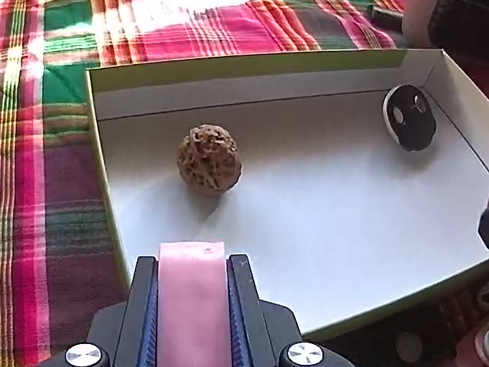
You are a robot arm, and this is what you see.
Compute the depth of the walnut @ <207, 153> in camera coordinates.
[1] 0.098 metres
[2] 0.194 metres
[2] 0.194 metres
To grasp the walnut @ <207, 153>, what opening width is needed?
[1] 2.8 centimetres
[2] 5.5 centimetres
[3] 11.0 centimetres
[1] 2.8 centimetres
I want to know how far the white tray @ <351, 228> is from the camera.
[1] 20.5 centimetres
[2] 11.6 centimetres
[1] 20.5 centimetres
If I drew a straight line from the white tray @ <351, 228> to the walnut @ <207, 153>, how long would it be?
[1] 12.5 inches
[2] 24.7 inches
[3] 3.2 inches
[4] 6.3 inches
[3] 3.2 inches
